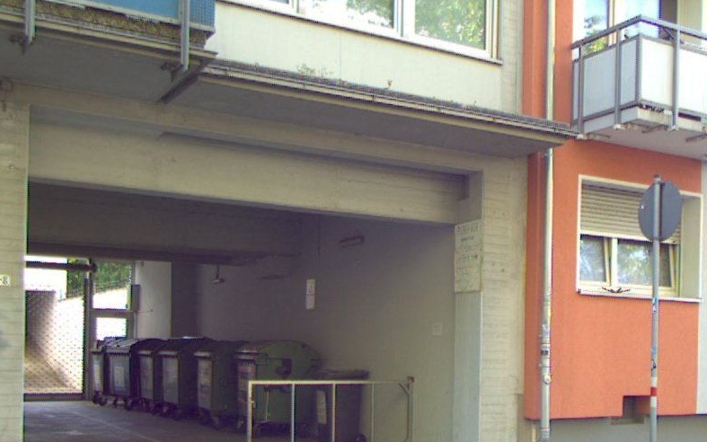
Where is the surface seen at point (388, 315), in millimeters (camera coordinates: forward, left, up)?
(11953, -479, -1234)

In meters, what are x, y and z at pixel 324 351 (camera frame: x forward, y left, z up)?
(13.60, 0.44, -1.95)

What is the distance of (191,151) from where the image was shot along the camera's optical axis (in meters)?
9.12

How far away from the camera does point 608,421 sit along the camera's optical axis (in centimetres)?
1077

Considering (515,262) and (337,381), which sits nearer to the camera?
(515,262)

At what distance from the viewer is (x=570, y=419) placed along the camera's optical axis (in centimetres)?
1051

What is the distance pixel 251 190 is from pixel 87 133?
171cm

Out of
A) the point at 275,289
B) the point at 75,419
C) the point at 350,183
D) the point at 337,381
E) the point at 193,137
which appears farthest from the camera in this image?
the point at 275,289

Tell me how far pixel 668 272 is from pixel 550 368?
8.91ft

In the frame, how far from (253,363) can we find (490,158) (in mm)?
4929

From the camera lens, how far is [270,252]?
15.0 meters

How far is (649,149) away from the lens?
37.1ft

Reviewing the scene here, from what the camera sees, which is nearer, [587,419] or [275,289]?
[587,419]

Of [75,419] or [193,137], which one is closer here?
[193,137]

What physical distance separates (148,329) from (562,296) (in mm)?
12279

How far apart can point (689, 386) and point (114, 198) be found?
8.53m

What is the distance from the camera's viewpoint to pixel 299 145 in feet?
31.1

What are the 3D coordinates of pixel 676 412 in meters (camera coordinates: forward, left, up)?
(11.39, -4.29, -2.43)

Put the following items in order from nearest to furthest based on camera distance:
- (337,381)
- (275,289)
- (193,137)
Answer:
(193,137) < (337,381) < (275,289)

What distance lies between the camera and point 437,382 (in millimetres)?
10864

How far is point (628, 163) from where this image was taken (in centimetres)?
1110

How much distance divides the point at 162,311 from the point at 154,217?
6198 mm

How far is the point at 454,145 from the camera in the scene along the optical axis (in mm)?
10041
